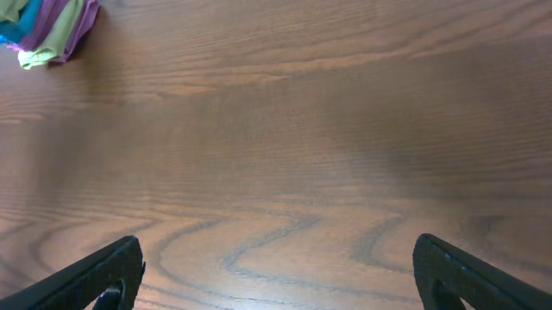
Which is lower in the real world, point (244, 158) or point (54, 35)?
point (244, 158)
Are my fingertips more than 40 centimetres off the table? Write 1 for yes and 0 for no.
0
